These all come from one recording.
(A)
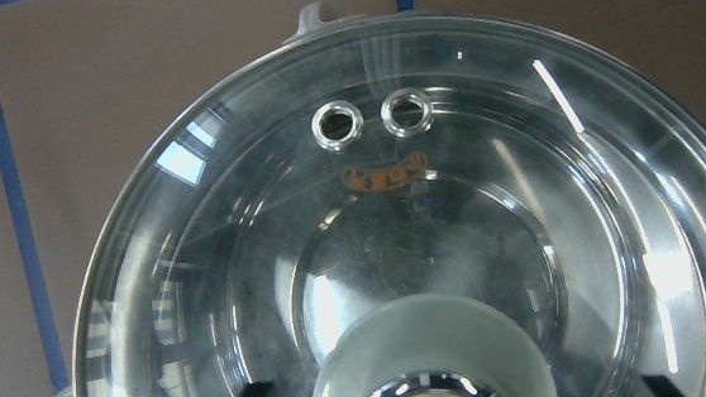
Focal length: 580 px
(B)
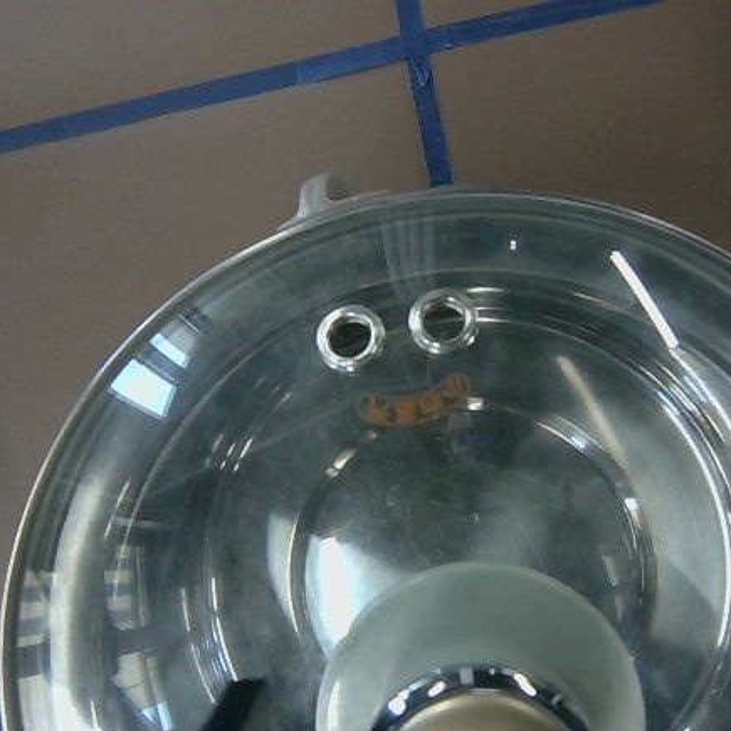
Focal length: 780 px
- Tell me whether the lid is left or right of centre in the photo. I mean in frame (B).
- Right.
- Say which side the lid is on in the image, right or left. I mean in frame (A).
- Right.
